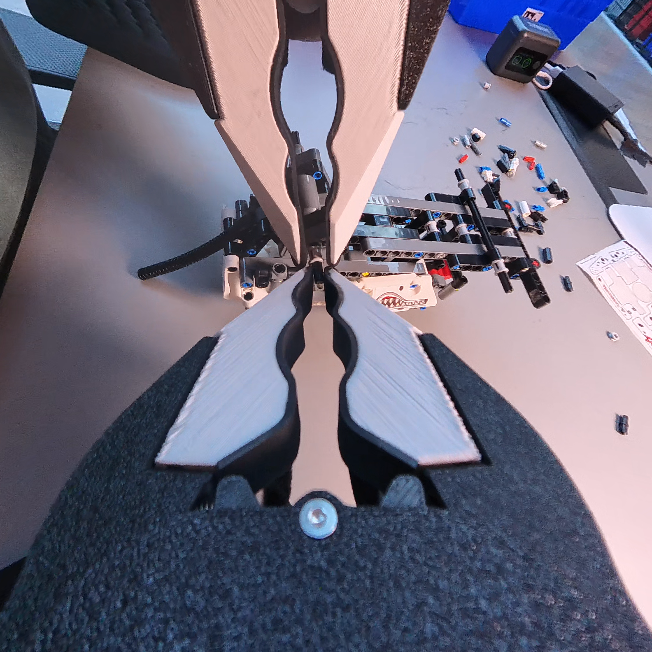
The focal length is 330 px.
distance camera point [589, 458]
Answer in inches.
10.1 inches
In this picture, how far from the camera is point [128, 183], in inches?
8.9 inches
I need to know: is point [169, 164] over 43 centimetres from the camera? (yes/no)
no
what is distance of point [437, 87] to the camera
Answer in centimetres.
41.1 centimetres
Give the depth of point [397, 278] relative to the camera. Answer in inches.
7.7 inches
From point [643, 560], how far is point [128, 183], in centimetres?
43.7 centimetres
